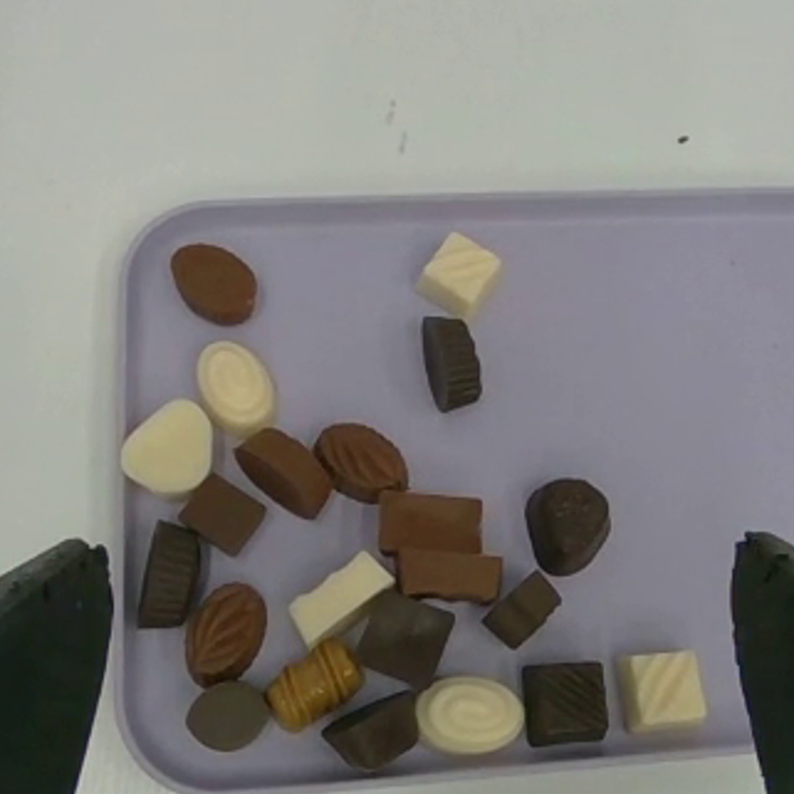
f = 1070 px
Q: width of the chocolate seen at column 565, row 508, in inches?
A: approx. 1.1 in
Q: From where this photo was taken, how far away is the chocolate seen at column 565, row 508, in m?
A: approx. 0.378 m
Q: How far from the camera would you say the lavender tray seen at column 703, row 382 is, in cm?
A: approx. 41.7 cm
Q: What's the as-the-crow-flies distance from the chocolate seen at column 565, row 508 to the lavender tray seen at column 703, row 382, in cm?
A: approx. 8.5 cm
